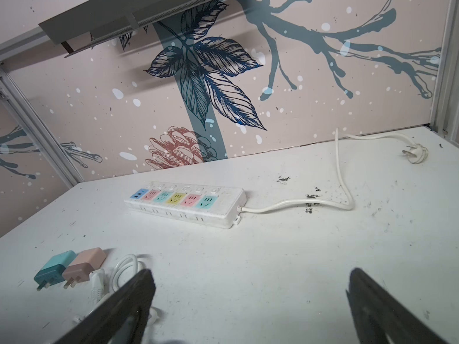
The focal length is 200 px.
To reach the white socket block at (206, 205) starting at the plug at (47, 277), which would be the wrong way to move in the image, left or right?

left

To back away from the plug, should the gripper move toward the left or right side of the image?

right

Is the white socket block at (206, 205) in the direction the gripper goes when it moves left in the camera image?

yes

